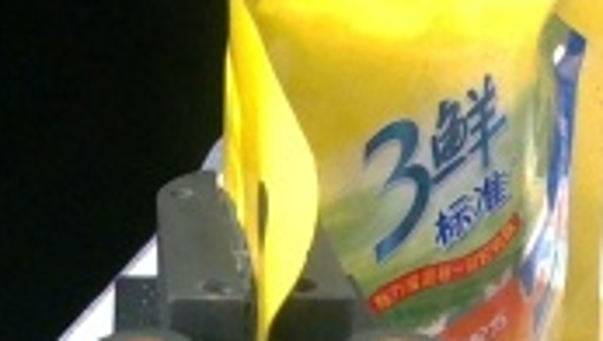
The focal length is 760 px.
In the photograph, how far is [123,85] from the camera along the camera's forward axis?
1314 millimetres

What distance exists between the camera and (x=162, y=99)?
1.382m

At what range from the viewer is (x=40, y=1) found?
3.848 feet

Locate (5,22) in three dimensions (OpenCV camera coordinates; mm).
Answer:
(-463, -234, 1133)

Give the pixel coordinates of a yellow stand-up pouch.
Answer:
(447, 193)

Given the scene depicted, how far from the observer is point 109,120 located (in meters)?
1.302

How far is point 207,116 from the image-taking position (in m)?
1.475

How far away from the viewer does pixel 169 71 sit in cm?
138.4

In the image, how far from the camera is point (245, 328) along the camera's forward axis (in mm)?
82

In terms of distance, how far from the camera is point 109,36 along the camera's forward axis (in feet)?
4.197

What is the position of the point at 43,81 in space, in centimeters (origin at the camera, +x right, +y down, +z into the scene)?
(-42.2, -14.7, 119.6)
